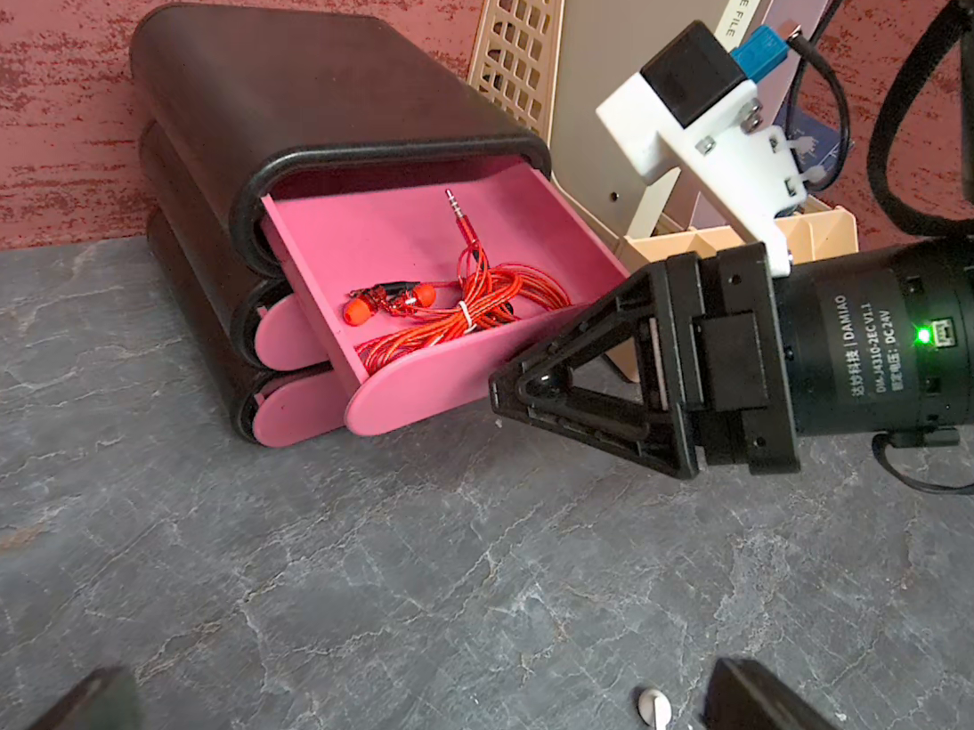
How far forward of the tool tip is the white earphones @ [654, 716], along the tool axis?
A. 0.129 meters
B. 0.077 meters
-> A.
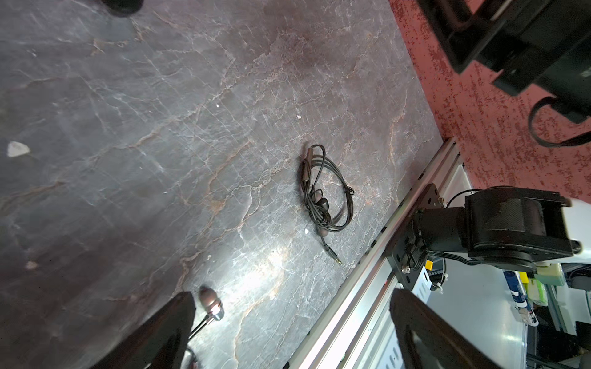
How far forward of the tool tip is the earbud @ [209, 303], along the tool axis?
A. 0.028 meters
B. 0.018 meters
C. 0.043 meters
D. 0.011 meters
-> C.
